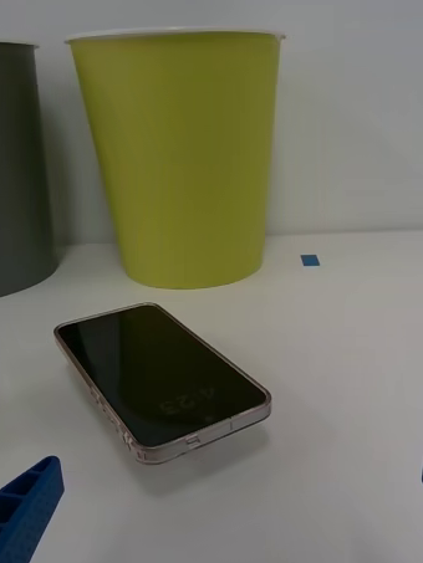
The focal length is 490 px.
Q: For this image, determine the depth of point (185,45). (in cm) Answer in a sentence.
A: The distance between the camera and point (185,45) comes out to 40.0 cm.
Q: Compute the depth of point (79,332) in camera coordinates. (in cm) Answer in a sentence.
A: Relative to the camera, point (79,332) sits at a depth of 34.2 cm.
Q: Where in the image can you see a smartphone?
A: (158,379)
